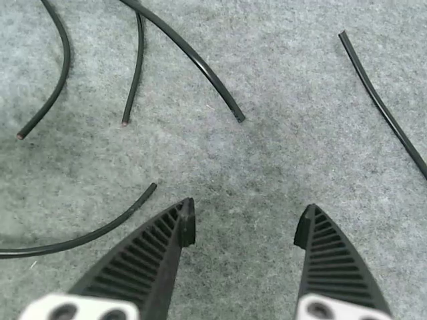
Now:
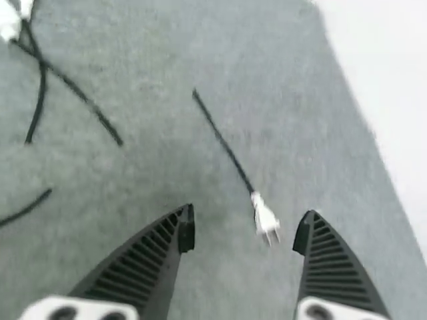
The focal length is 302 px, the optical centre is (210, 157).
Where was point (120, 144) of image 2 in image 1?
[240, 117]
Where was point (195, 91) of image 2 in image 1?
[337, 35]
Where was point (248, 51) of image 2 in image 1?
out of view
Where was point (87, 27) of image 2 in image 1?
out of view
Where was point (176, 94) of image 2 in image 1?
[312, 41]
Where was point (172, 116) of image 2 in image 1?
[308, 73]
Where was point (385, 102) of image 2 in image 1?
out of view
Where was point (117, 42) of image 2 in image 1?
out of view
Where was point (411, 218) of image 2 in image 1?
out of view
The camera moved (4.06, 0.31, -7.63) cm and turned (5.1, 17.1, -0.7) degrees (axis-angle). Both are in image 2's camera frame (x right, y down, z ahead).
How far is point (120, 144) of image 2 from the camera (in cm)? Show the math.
Same point in image 1: (240, 117)
Lens distortion: small
With the camera's turn undone = (240, 117) rotated by (-5.1, -17.1, 0.7) degrees = (149, 144)
Parallax in x = 149 - 120 = 29 px
Pixels from centre = 149 - 210 = -61 px
Depth = (focal length × move right - pixels from centre × move ahead) / parallax = (302 × 4.06 - (-61) × (-7.63)) / 29 = (1226.12 - 465.43) / 29 = 760.69 / 29 = 26.2 cm
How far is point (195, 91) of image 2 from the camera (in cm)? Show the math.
Same point in image 1: (337, 35)
Lens distortion: small
With the camera's turn undone = (337, 35) rotated by (-5.1, -17.1, 0.7) degrees = (239, 74)
Parallax in x = 239 - 195 = 44 px
Pixels from centre = 239 - 210 = 29 px
Depth = (focal length × move right - pixels from centre × move ahead) / parallax = (302 × 4.06 - 29 × (-7.63)) / 44 = (1226.12 - (-221.27)) / 44 = 1447.39 / 44 = 32.9 cm
